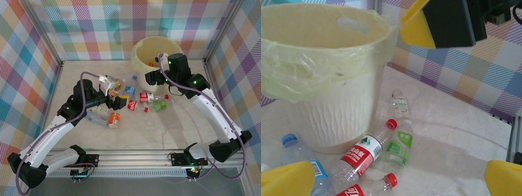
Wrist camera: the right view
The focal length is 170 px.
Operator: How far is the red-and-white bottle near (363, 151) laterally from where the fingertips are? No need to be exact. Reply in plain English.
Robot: Something like 80 mm to the left.
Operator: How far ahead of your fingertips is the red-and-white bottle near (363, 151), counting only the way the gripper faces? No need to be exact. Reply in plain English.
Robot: The red-and-white bottle near (363, 151) is 244 mm ahead.
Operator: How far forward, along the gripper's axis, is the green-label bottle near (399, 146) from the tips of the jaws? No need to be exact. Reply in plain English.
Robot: About 273 mm, forward only.
